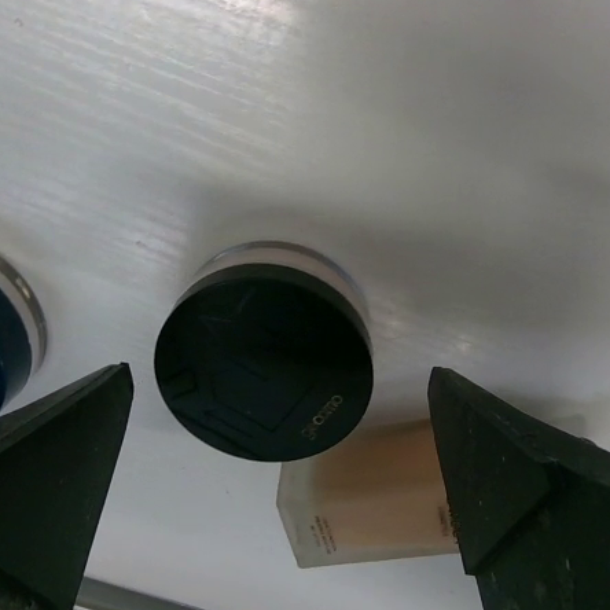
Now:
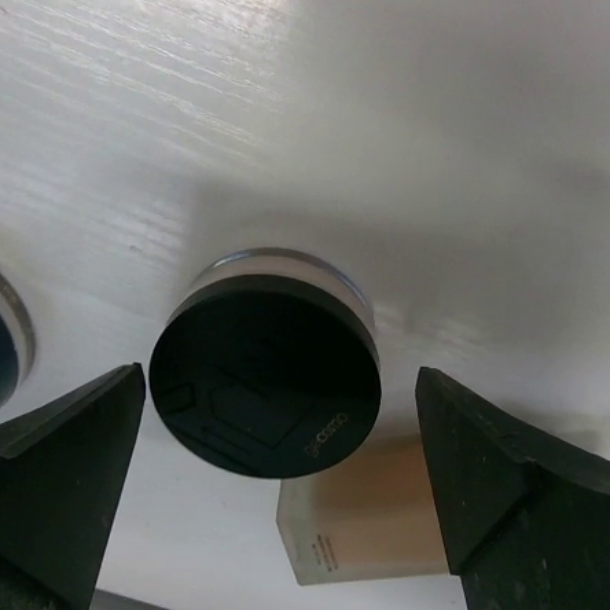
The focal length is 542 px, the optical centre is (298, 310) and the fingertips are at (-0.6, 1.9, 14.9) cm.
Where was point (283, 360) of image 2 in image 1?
[280, 345]
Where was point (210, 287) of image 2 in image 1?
[211, 277]
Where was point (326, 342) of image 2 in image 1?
[320, 327]
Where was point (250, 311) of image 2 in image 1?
[248, 297]
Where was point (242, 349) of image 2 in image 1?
[241, 335]
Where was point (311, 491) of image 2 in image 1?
[309, 473]
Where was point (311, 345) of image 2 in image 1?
[306, 330]
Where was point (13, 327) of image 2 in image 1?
[26, 319]
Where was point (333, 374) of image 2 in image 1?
[326, 358]
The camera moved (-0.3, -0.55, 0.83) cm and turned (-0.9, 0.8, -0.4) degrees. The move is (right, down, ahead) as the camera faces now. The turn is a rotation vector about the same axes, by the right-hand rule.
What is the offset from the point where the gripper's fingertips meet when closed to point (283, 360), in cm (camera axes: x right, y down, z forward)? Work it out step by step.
Match in image 1: (280, 345)
Lens distortion: small
Corrected for the turn = (280, 345) rotated by (0.9, -0.8, 0.4) degrees = (272, 336)
Parallax in y = 336 - 360 = -24 px
Pixels from centre = 336 - 310 = 26 px
Depth = (focal length * move down - pixels from centre * move ahead) / parallax = (542 * (-0.55) - 26 * 0.83) / (-24) = (-298.1 - 21.58) / (-24) = -319.68 / (-24) = 13.3 cm
Right of the camera = (x - centre x) * depth / focal length = (283 - 298) * 13.3 / 542 = -0.4 cm
Down from the camera = (y - centre y) * depth / focal length = (360 - 310) * 13.3 / 542 = 1.2 cm
From the fingertips = (right, down, depth) - fingertips = (-0.4, 1.2, 13.3) - (-0.6, 1.9, 14.9) = (0.2, -0.7, -1.6) cm
Is that point where the fingertips would close? maybe
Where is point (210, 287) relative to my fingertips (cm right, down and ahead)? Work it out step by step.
Match in image 1: (211, 277)
Lens distortion: small
Corrected for the turn = (211, 277) rotated by (0.9, -0.8, 0.4) degrees = (203, 268)
Parallax in y = 268 - 287 = -19 px
Pixels from centre = 268 - 310 = -42 px
Depth = (focal length * move down - pixels from centre * move ahead) / parallax = (542 * (-0.55) - (-42) * 0.83) / (-19) = (-298.1 - (-34.86)) / (-19) = -263.24 / (-19) = 13.9 cm
Right of the camera = (x - centre x) * depth / focal length = (210 - 298) * 13.9 / 542 = -2.3 cm
Down from the camera = (y - centre y) * depth / focal length = (287 - 310) * 13.9 / 542 = -0.6 cm
From the fingertips = (right, down, depth) - fingertips = (-2.3, -0.6, 13.9) - (-0.6, 1.9, 14.9) = (-1.7, -2.5, -1.0) cm
Is that point where the fingertips would close? no
